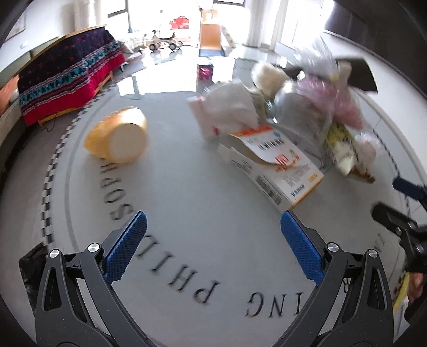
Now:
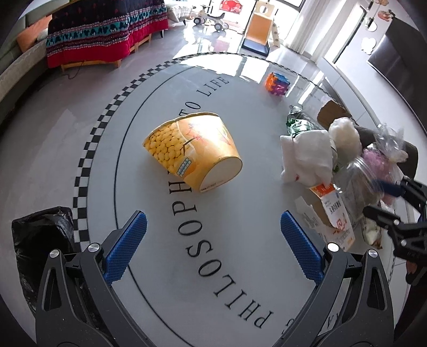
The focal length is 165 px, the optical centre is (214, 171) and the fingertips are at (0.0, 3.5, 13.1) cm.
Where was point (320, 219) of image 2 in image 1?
[251, 160]
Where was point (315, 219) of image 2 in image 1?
[246, 162]
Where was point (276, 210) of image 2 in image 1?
[199, 165]
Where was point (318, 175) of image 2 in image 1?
[240, 120]
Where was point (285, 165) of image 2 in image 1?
[199, 122]
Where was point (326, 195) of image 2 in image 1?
[254, 135]
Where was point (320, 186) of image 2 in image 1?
[247, 130]
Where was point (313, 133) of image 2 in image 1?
[223, 86]
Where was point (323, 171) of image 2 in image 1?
[242, 114]
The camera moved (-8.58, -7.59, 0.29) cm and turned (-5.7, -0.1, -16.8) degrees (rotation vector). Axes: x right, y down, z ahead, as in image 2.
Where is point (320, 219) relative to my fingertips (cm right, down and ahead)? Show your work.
Match in image 1: (251, 160)
Lens distortion: too large to triangulate
Depth by eye ≈ 16.6 cm
Right of the camera ≈ 12.9 cm
Down from the camera ≈ 5.9 cm
From the fingertips = (right, down, depth) − fingertips = (12.9, 5.9, 16.6) − (0.0, 3.5, 13.1) = (12.9, 2.4, 3.5) cm
Between the fingers? no
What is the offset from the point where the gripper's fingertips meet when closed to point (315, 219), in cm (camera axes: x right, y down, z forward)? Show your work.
Match in image 1: (246, 162)
Lens distortion: too large to triangulate
Depth by eye ≈ 17.3 cm
Right of the camera ≈ 12.6 cm
Down from the camera ≈ 6.0 cm
From the fingertips = (right, down, depth) − fingertips = (12.6, 6.0, 17.3) − (0.0, 3.5, 13.1) = (12.6, 2.5, 4.2) cm
Between the fingers? no
